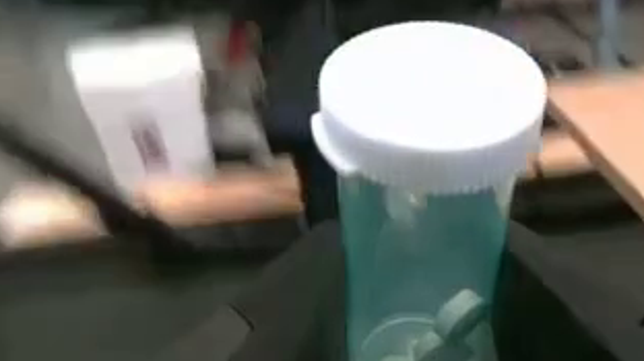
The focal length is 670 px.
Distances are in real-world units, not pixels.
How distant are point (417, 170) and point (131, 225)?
0.528 metres

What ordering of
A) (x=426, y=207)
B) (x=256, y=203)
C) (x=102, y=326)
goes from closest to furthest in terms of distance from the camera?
(x=426, y=207), (x=102, y=326), (x=256, y=203)

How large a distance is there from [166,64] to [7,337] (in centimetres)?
180.4

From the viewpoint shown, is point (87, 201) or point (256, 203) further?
point (256, 203)

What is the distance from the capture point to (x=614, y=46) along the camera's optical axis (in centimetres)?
260.3

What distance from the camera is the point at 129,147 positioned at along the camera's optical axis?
2364 millimetres

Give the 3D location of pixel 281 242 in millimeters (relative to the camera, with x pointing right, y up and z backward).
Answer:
(-34, -52, -575)

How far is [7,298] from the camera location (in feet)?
1.904

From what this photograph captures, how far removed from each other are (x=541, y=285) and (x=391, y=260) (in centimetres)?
1.9

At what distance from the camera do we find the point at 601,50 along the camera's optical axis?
2598 mm

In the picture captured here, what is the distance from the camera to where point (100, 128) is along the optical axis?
2336 mm

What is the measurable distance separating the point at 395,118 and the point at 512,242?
3.1 cm

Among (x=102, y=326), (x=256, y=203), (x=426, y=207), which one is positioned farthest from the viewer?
(x=256, y=203)

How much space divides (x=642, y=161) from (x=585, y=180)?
0.252 metres

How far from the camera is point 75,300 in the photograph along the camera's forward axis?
562mm

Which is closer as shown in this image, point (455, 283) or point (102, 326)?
point (455, 283)

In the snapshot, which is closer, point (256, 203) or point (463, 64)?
point (463, 64)

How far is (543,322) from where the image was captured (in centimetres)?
8.0

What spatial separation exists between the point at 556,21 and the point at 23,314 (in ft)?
13.116

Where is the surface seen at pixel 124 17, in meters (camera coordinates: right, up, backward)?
(-0.056, 0.047, -0.189)

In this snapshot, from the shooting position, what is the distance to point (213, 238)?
22.98 inches

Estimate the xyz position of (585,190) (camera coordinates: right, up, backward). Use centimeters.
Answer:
(23.0, -0.9, -57.4)

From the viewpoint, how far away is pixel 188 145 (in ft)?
7.746
